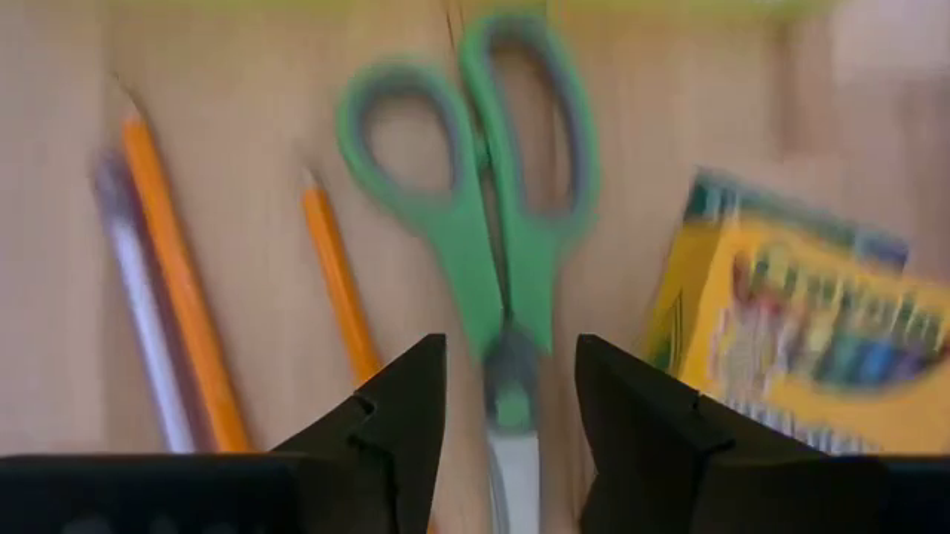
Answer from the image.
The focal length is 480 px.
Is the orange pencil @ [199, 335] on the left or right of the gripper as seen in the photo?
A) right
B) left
B)
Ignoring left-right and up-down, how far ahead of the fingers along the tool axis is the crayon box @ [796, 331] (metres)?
0.014 metres
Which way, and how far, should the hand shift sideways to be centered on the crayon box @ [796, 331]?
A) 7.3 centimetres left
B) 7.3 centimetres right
B)
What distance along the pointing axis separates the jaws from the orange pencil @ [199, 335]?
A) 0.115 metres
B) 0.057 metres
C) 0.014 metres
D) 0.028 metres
D)
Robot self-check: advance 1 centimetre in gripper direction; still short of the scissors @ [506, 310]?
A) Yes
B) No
A)
